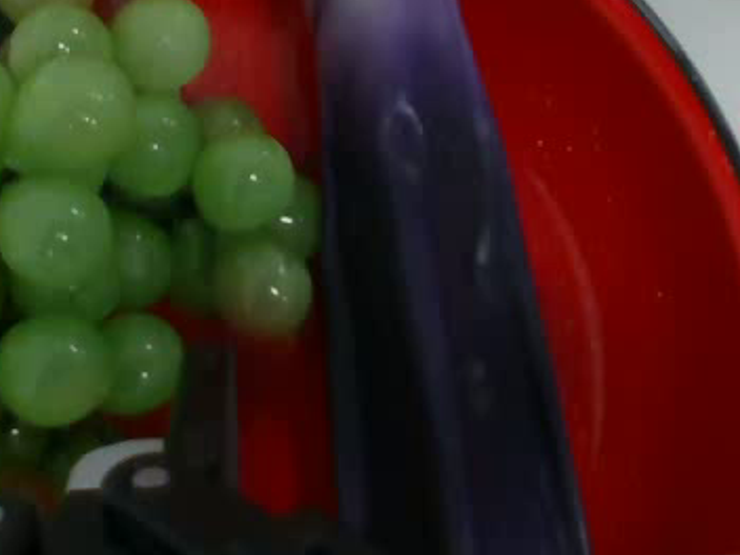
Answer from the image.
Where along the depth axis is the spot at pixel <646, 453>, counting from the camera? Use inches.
~10.9 inches.
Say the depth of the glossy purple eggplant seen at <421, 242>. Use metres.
~0.241 metres.
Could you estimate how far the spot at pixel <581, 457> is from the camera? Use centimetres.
~28.4 centimetres.
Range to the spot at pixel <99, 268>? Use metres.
~0.222 metres.
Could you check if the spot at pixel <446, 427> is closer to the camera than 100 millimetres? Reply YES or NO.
NO.
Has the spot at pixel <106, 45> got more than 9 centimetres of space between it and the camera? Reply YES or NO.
YES.
